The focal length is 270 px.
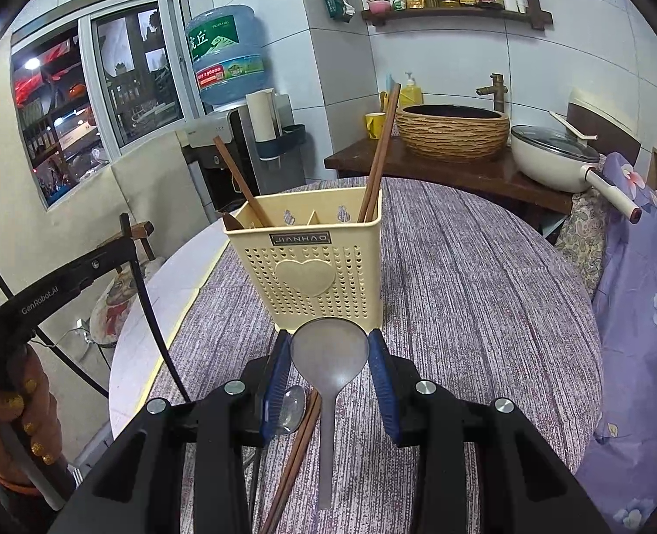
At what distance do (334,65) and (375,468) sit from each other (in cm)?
106.8

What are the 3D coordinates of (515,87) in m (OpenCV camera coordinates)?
(0.700, -0.673, 0.648)

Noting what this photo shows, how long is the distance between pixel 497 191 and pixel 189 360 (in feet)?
2.46

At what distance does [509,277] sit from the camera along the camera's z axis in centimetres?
32.5

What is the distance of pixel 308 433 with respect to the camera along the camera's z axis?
219mm

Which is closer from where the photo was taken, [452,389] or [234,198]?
[452,389]

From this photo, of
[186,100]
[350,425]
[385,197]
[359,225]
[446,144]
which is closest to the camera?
[359,225]

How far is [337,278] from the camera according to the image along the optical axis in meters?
0.25

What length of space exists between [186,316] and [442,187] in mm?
583

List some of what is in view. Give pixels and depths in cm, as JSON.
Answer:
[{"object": "grey spoon", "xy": [329, 352], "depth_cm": 11.5}, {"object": "metal spoon", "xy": [293, 409], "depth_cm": 22.9}, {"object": "purple tablecloth", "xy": [482, 293], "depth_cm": 31.5}]

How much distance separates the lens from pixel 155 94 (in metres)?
0.76

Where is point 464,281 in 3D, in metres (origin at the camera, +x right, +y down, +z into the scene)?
(0.187, 0.020, 0.337)

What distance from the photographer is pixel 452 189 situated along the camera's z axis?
55.1 centimetres

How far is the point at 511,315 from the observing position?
27.5cm

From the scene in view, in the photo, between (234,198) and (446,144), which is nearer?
(446,144)

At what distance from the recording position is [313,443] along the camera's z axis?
21.4 cm

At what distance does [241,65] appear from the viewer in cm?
67.3

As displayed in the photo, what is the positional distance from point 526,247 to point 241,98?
942 millimetres
